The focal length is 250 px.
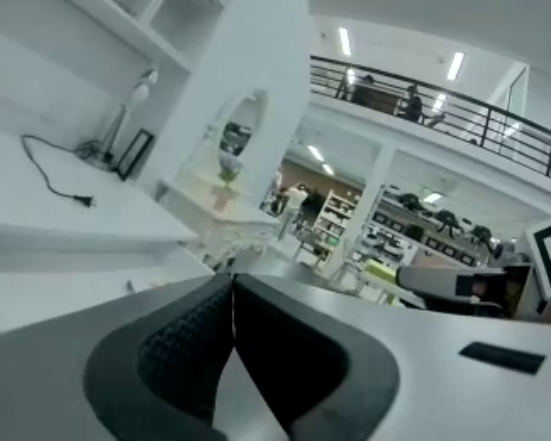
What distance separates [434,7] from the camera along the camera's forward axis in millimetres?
3274

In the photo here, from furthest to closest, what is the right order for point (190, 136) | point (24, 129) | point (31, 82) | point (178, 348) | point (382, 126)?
point (382, 126)
point (190, 136)
point (24, 129)
point (31, 82)
point (178, 348)

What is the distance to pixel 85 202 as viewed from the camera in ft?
1.670

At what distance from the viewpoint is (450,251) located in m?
3.734

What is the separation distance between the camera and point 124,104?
788mm

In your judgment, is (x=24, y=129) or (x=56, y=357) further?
(x=24, y=129)

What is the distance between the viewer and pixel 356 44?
15.065 ft

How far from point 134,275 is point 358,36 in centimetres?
577.4

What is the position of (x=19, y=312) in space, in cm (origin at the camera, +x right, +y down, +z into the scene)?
(-40.1, 18.6, 30.5)

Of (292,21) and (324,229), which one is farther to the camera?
(324,229)

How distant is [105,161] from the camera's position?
81.6 centimetres

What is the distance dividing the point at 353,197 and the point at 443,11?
3883 millimetres

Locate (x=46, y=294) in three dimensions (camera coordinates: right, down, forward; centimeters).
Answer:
(-41.4, 16.9, 38.0)

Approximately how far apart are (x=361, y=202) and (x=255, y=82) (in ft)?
9.506

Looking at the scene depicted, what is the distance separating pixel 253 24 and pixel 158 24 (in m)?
0.713

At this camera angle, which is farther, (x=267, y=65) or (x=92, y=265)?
(x=267, y=65)

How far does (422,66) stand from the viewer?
4.551 meters

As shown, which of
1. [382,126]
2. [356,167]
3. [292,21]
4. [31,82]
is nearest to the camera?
[31,82]

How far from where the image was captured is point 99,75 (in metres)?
0.716

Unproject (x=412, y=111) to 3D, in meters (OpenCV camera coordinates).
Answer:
(2.381, -1.697, 3.889)

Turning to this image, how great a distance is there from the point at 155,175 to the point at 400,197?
373.1 centimetres

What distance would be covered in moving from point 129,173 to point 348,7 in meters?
5.239

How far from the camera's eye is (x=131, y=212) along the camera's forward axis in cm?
65.0
